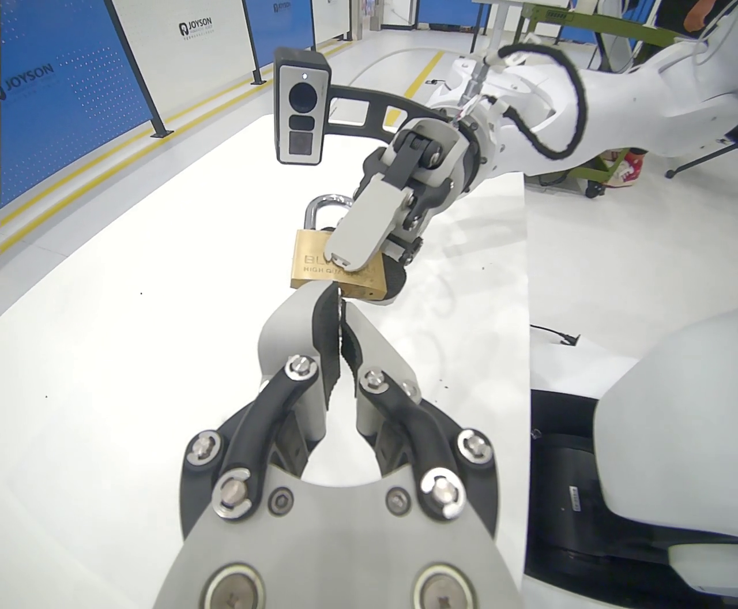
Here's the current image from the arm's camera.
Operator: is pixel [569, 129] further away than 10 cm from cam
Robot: yes
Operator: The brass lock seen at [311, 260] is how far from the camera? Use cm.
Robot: Close to 13.2 cm.
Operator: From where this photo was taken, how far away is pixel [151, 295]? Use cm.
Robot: I'd estimate 31.7 cm.
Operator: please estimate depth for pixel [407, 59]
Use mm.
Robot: About 3456 mm from the camera.
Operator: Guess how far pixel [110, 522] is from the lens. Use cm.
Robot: I'd estimate 18.2 cm.
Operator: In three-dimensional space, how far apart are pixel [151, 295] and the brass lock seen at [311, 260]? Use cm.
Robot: Roughly 28.3 cm in a straight line.
